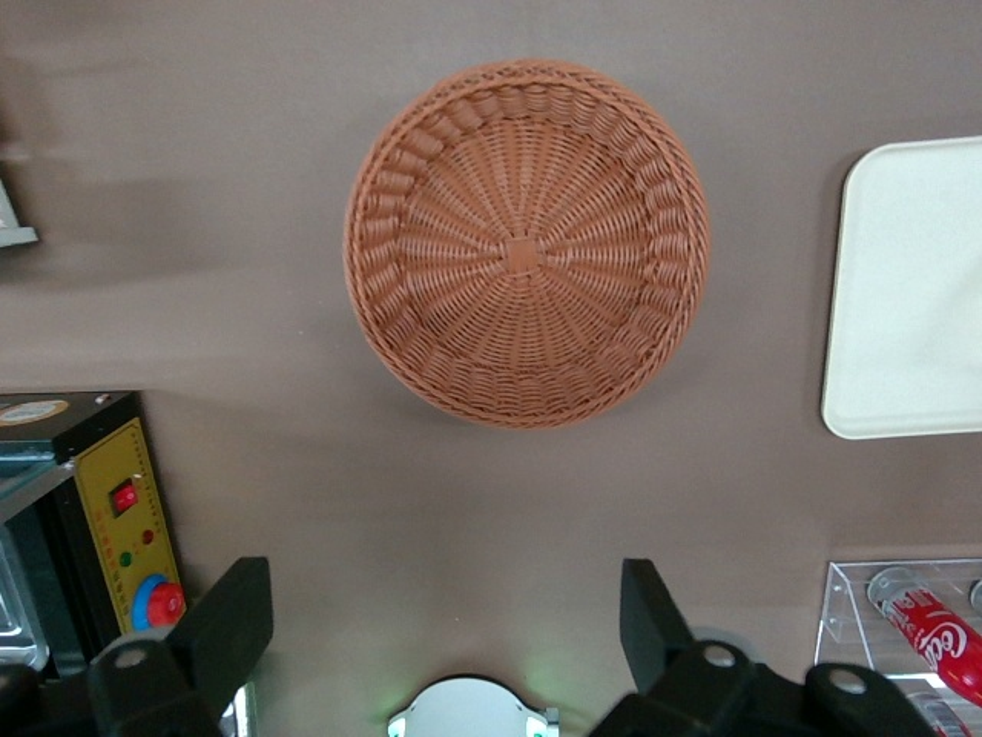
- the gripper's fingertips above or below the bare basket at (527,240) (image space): Below.
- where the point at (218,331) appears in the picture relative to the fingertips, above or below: Above.
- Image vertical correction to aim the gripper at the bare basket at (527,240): Up.
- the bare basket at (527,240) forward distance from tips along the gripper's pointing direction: 15 inches.
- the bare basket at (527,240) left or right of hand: Right.
